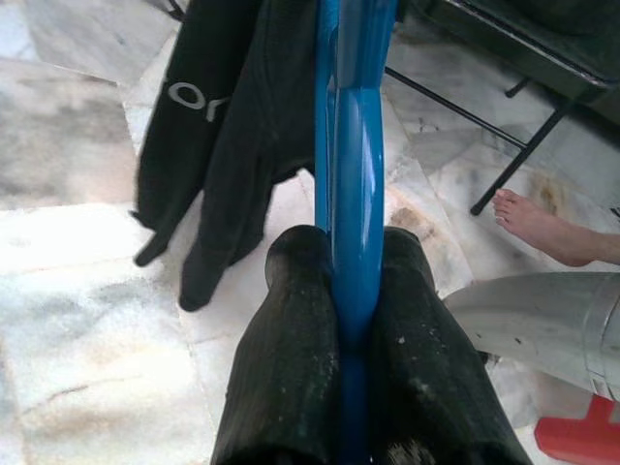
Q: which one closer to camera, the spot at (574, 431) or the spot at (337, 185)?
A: The spot at (337, 185).
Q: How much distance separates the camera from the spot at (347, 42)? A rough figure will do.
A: 7 cm.
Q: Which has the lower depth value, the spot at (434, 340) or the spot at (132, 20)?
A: The spot at (434, 340).
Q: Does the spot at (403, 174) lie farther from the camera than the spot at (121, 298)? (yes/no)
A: Yes.
